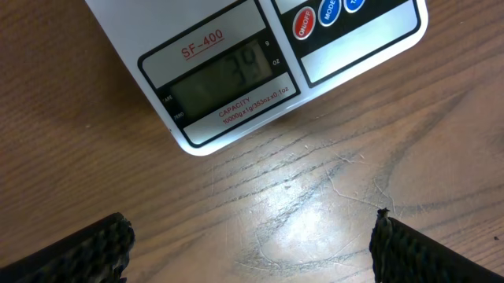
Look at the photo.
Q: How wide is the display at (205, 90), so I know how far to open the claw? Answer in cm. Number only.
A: 2.1
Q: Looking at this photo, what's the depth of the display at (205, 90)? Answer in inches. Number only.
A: 5.4
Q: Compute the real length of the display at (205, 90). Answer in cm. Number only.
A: 5.1
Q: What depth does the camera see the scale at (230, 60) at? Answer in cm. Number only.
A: 13.2
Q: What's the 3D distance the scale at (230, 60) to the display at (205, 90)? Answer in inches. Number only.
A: 0.8
